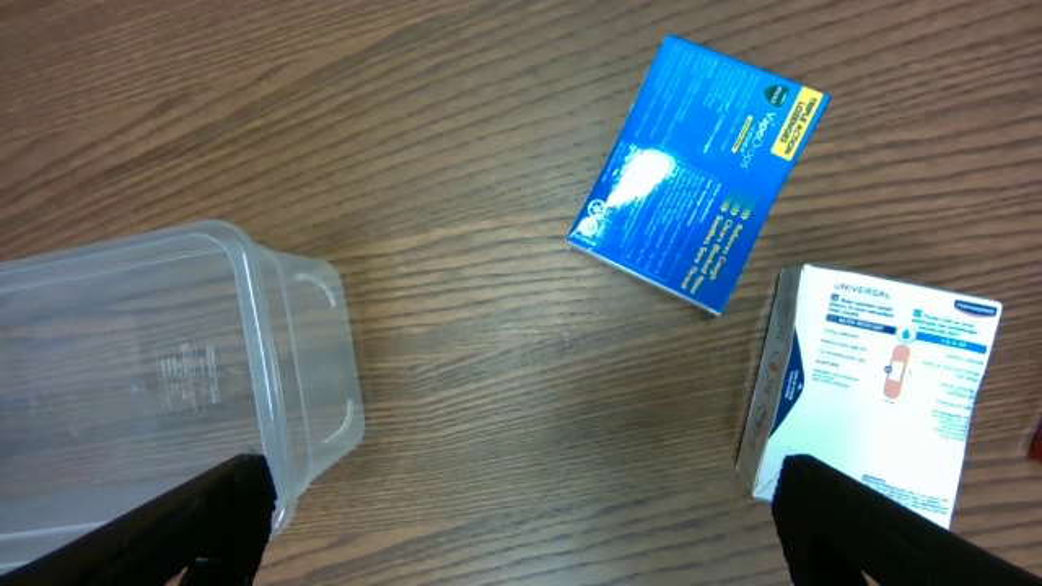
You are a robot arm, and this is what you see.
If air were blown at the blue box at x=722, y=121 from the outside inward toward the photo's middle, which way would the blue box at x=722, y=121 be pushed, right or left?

left

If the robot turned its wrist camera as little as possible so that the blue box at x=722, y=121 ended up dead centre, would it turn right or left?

right

